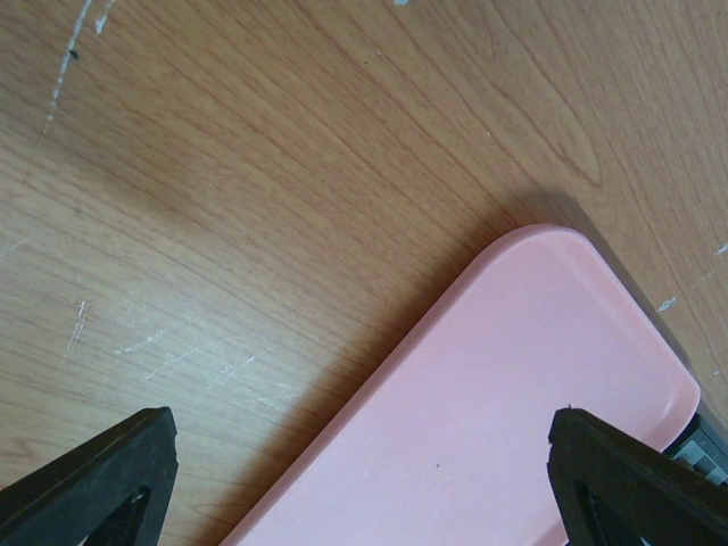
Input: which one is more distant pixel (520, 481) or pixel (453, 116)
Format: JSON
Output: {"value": "pixel (520, 481)"}
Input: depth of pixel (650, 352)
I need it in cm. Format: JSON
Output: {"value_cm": 24}
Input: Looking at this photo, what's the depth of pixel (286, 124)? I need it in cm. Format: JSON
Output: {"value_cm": 13}
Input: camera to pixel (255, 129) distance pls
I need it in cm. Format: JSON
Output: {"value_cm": 12}
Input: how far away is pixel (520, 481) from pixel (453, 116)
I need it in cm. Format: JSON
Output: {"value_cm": 21}
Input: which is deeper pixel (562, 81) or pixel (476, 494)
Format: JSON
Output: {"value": "pixel (476, 494)"}
